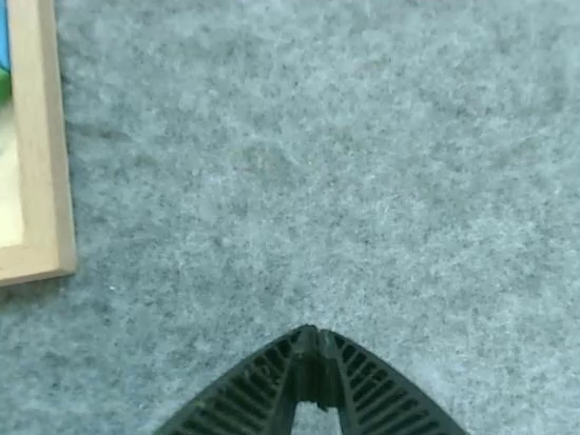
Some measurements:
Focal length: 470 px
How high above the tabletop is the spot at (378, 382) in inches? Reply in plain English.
Relative to the tabletop, the height of the spot at (378, 382) is 1.2 in.
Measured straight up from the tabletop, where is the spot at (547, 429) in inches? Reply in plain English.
The spot at (547, 429) is 0.0 in above the tabletop.
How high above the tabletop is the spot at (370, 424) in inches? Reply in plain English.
Measured up from the tabletop, the spot at (370, 424) is at 1.6 in.
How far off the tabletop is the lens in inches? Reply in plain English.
The camera is 5.4 in above the tabletop.
